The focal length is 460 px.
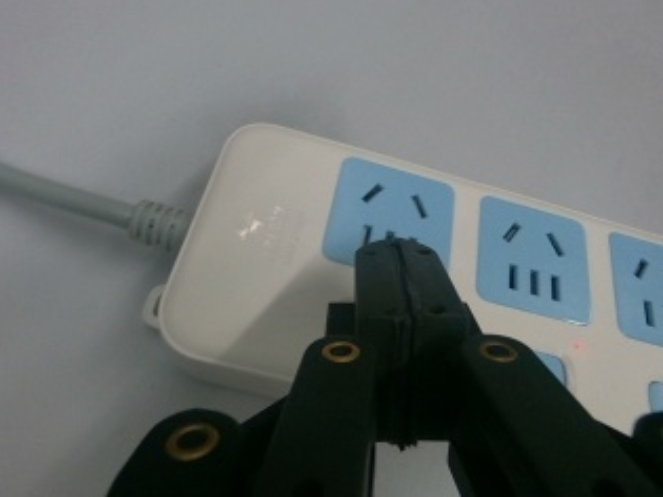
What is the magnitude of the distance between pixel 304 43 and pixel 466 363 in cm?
16.9

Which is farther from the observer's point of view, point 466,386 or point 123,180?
point 123,180

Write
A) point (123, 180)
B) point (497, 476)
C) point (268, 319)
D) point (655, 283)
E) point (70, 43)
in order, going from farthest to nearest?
1. point (70, 43)
2. point (123, 180)
3. point (655, 283)
4. point (268, 319)
5. point (497, 476)

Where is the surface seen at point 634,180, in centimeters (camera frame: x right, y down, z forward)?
(13.3, -3.0, 19.4)

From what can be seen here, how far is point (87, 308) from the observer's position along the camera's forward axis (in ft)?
0.432

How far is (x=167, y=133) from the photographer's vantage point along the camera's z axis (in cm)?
16.4

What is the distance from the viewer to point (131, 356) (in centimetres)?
12.8

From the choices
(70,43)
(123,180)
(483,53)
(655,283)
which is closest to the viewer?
(655,283)

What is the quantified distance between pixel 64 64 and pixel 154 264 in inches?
3.55

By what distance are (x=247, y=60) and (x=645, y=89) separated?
197 millimetres

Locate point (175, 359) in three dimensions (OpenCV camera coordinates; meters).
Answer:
(-0.036, 0.026, 0.108)

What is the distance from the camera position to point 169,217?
5.00 inches

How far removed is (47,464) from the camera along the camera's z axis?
11.4 cm

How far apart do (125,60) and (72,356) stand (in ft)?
0.372

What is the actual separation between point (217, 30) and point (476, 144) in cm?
11.8

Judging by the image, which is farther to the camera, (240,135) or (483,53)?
(483,53)

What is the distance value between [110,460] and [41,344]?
0.121 ft

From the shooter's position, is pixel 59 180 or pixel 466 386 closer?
pixel 466 386

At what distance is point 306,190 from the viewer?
0.128 meters

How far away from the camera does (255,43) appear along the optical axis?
0.192 m

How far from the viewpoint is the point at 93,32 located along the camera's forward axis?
18.0cm

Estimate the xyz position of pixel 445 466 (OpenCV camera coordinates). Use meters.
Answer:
(0.031, 0.060, 0.124)

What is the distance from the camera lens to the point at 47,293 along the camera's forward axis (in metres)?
0.132
